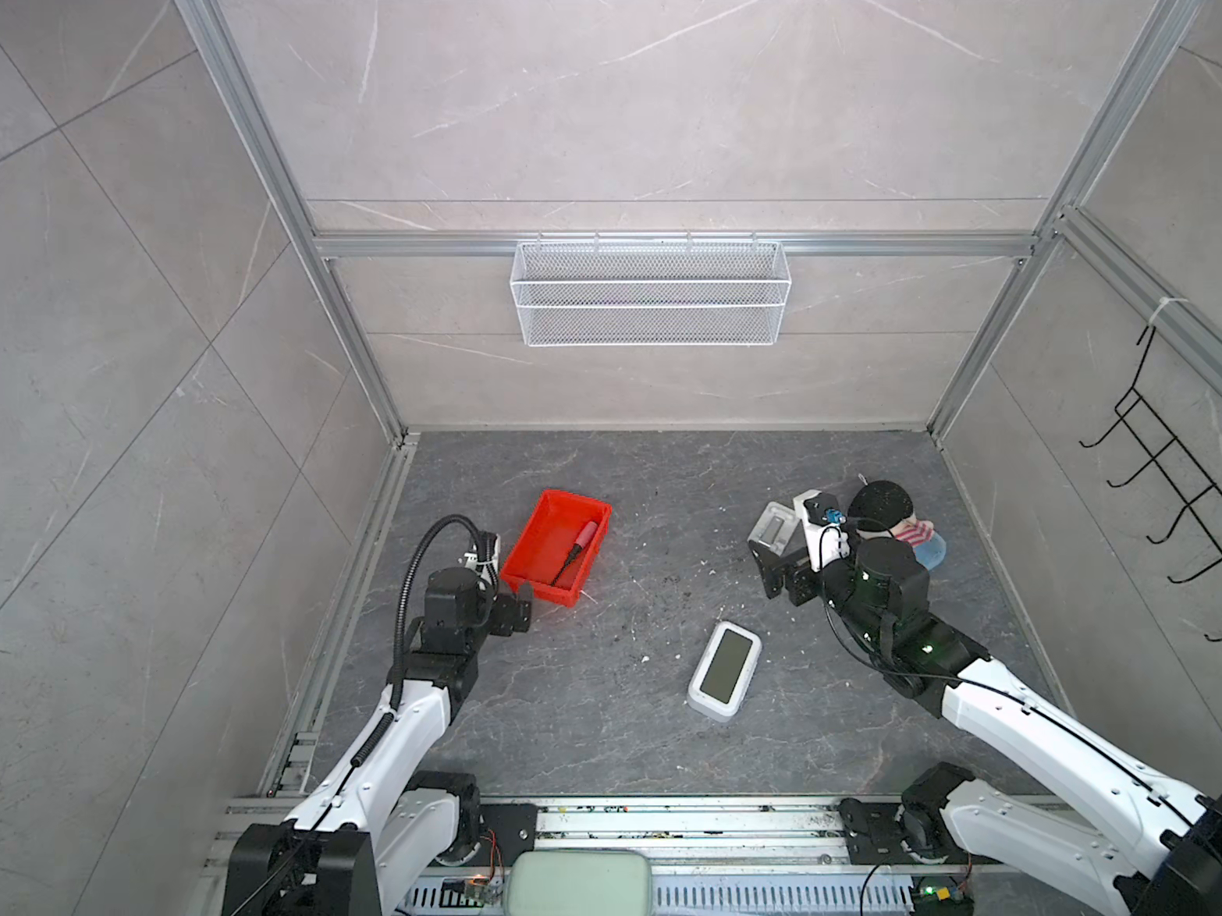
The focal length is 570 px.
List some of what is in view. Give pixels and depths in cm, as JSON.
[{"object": "pale green box", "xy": [540, 881], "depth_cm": 69.6}, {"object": "white wire mesh basket", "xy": [558, 303], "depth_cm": 95.9}, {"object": "plush doll black hat", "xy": [879, 503], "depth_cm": 100.0}]
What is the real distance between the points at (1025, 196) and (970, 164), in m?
0.113
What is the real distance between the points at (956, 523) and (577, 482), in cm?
73.9
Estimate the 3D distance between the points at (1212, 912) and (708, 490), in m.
0.835
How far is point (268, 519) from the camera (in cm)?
86.3
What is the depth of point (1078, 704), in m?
0.910
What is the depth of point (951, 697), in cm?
54.3
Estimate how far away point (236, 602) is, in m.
0.787
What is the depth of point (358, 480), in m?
1.147
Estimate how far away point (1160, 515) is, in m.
0.761
